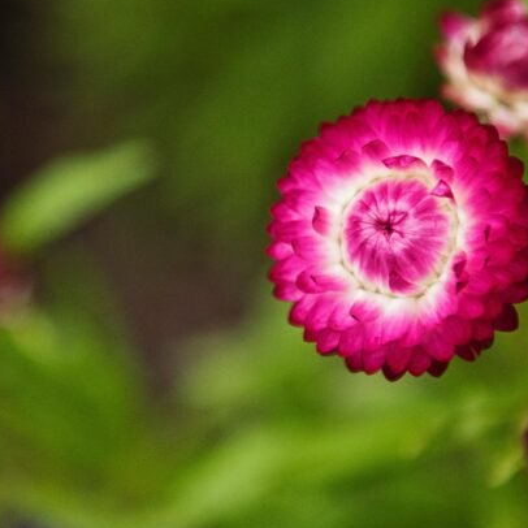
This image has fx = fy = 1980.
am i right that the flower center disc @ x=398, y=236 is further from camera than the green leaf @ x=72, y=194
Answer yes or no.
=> no
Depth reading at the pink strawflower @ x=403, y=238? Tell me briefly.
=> 24.3 cm, roughly.
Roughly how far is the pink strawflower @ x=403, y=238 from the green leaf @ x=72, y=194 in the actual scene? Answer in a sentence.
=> I'd say 11.4 cm.
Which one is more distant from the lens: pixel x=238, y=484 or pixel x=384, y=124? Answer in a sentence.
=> Pixel x=238, y=484 is farther.
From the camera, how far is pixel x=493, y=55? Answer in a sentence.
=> That's 26.8 cm.
